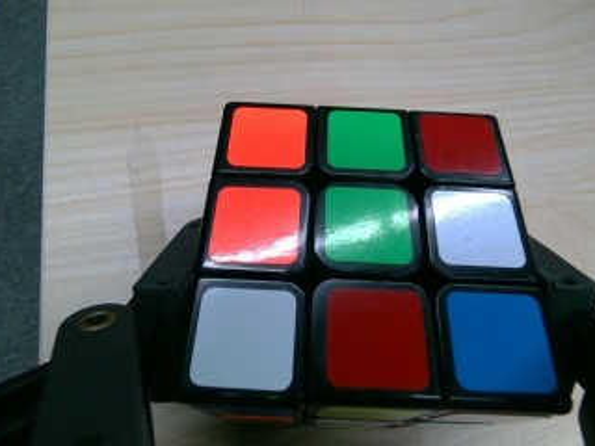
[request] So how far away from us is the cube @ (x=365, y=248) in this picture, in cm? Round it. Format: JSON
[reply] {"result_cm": 6}
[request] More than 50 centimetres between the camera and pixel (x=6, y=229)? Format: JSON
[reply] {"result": true}
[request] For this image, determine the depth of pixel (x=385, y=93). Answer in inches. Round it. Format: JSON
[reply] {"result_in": 7}
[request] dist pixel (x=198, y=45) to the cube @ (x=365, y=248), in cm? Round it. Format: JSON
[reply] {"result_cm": 14}
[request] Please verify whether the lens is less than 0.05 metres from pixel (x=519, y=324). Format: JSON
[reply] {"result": false}
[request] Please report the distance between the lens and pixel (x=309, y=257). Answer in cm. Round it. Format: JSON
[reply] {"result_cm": 6}
